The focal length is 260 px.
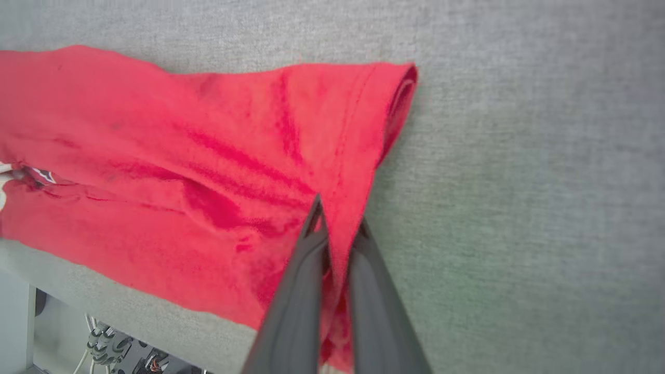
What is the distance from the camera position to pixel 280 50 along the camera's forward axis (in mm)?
123

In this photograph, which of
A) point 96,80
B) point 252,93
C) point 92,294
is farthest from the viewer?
point 92,294

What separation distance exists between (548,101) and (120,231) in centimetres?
23.5

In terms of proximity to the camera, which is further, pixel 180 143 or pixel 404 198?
pixel 180 143

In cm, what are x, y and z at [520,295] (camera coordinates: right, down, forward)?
(7.6, 4.5, 9.8)

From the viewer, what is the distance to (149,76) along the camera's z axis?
0.460ft

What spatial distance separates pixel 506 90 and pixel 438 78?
0.026m

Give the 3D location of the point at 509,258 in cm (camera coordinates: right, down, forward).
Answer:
(7.1, 3.0, 9.9)

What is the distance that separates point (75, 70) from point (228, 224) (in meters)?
0.156

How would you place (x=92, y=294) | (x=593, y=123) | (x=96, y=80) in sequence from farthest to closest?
(x=92, y=294)
(x=96, y=80)
(x=593, y=123)

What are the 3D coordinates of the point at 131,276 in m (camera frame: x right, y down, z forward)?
(-0.130, 0.060, 0.159)

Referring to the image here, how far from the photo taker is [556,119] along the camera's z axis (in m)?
0.091

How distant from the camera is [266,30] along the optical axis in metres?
0.126

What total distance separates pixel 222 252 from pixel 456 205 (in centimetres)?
11.8

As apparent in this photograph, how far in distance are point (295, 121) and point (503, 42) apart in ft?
0.294

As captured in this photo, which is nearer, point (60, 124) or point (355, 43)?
point (355, 43)

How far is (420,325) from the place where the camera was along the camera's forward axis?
11.2 centimetres

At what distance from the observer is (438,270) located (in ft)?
0.351

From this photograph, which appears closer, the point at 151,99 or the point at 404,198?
the point at 404,198

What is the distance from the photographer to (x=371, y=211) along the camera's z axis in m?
0.113

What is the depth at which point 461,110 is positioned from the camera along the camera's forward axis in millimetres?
101

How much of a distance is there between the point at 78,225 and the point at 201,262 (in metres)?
0.108

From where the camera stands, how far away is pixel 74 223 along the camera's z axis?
16.9 cm
